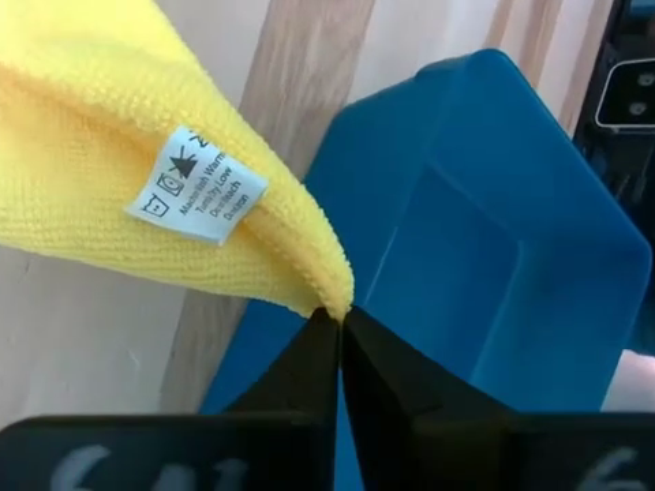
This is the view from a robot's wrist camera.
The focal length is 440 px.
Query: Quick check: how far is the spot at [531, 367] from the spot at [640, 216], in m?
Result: 0.128 metres
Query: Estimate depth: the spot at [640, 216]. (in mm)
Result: 300 millimetres
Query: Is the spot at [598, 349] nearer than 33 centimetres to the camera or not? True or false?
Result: true
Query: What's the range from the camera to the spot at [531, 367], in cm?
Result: 26.4 centimetres
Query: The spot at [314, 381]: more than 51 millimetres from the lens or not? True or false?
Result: true
